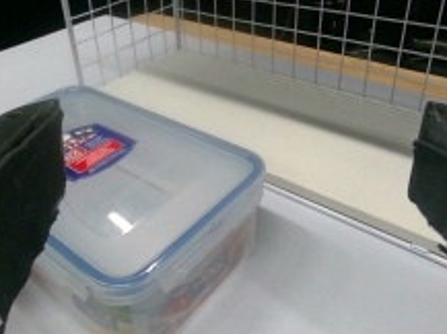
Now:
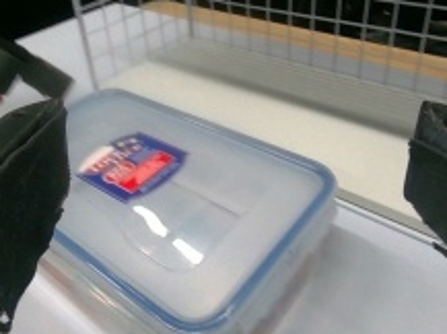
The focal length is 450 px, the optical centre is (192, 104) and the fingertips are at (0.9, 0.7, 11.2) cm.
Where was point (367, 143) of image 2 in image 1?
[344, 151]
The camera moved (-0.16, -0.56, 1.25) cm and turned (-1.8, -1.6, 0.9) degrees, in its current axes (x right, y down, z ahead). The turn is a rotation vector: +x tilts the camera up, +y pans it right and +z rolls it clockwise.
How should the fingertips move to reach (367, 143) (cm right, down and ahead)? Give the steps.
Same point in image 1: (344, 151)
Lens distortion: small
Corrected for the turn = (344, 151) rotated by (1.8, 1.6, -0.9) degrees = (358, 135)
Shift in x = 358 - 367 = -9 px, too small to triangulate
Depth by eye: about 34.9 cm
Right of the camera = (x - centre x) * depth / focal length = (367 - 192) * 34.9 / 450 = 13.6 cm
Down from the camera = (y - centre y) * depth / focal length = (143 - 104) * 34.9 / 450 = 3.0 cm
From the fingertips = (right, down, depth) - fingertips = (13.6, 3.0, 34.9) - (0.9, 0.7, 11.2) = (12.7, 2.3, 23.7) cm
Between the fingers? no
